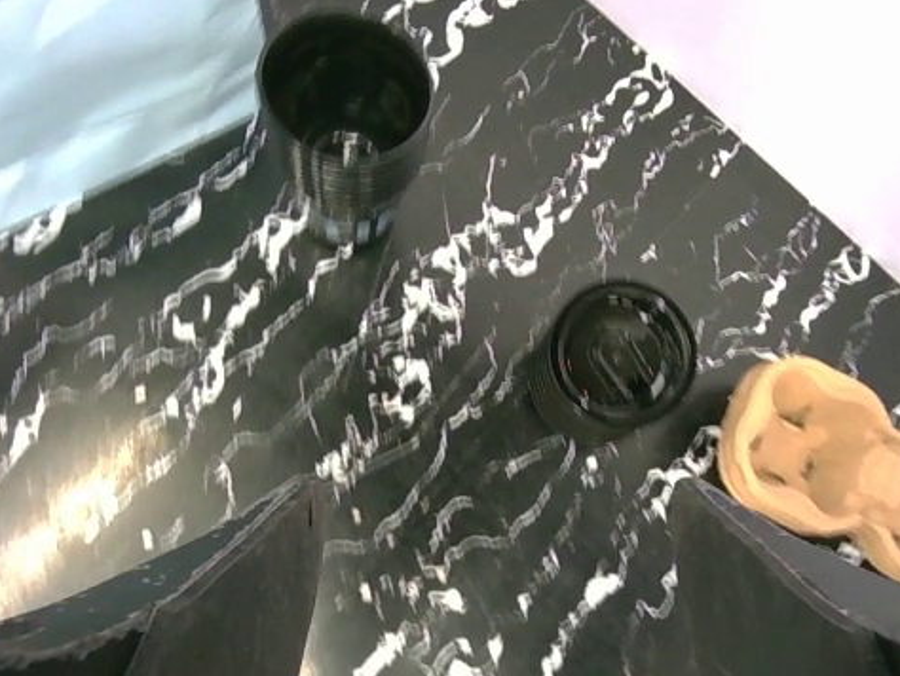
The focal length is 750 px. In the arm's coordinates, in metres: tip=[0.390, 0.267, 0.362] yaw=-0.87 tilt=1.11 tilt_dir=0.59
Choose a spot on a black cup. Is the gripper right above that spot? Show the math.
Black cup: pixel (342, 80)
Where the gripper would land: (392, 548)
Error right in the picture ≈ -0.042 m
Error up in the picture ≈ 0.259 m
Picture right, in the arm's axes = (cos(yaw), sin(yaw)) = (cos(-0.87), sin(-0.87)) = (0.645, -0.764)
Picture up, in the arm's axes = (-sin(yaw), cos(yaw)) = (0.764, 0.645)
Move = error right · picture right + error up · picture up = -0.042 · (0.645, -0.764) + 0.259 · (0.764, 0.645) = (0.171, 0.199) m
Goal = tip + move = (0.390, 0.267) + (0.171, 0.199) = (0.561, 0.466) m
Length of the move = √(0.171² + 0.199²) = 0.262 m
Lined up (within 0.02 m)? 0.262 ≥ 0.02, so no
